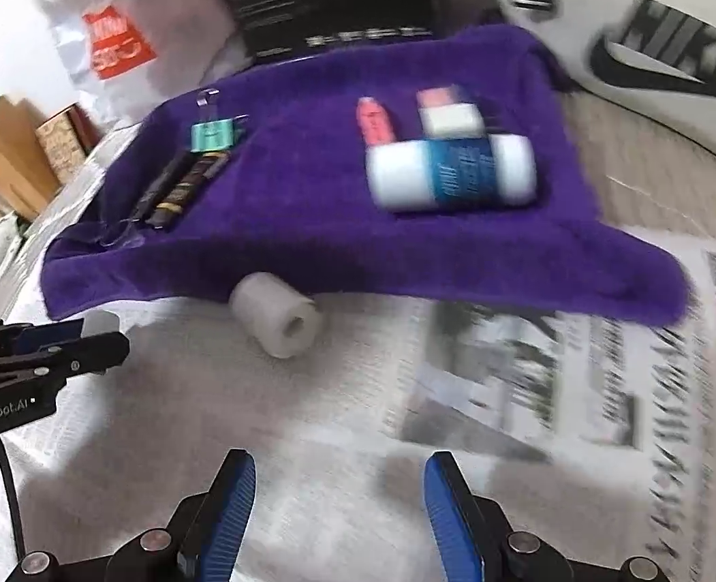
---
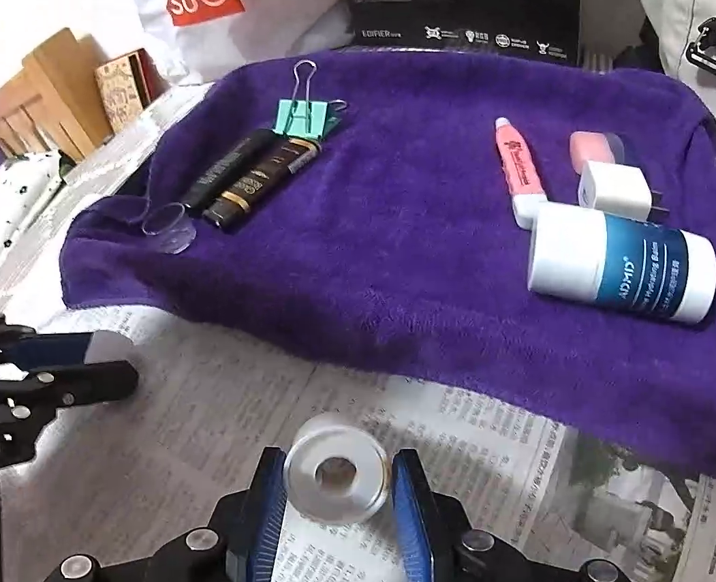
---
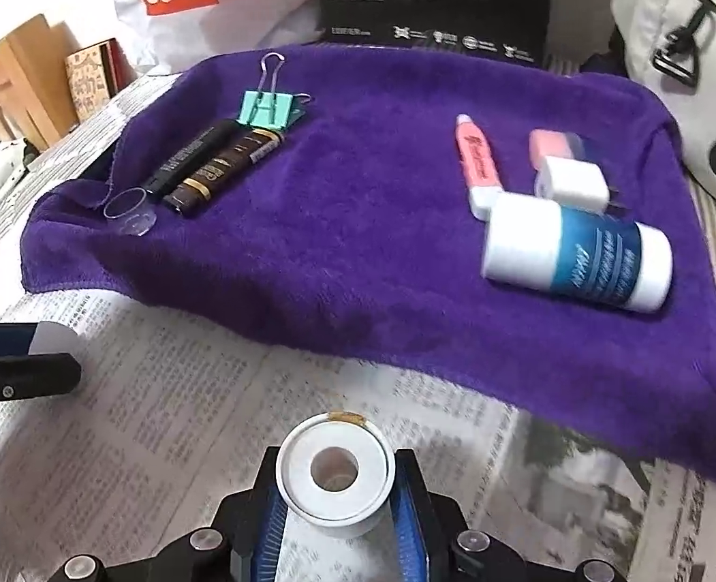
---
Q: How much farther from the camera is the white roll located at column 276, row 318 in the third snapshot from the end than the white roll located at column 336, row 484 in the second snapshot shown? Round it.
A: 0.07 m
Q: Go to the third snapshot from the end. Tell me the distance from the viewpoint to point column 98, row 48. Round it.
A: around 0.34 m
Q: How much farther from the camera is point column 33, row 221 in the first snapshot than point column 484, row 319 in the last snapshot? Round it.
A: 0.81 m
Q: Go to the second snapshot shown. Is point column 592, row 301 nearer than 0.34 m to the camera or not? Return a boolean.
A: true
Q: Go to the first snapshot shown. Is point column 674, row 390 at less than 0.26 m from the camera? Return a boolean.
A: true
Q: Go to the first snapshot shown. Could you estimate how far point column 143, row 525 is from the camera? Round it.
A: around 0.15 m
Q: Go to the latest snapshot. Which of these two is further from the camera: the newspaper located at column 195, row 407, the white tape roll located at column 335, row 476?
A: the newspaper
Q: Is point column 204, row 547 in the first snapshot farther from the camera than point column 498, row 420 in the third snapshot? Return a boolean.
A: false
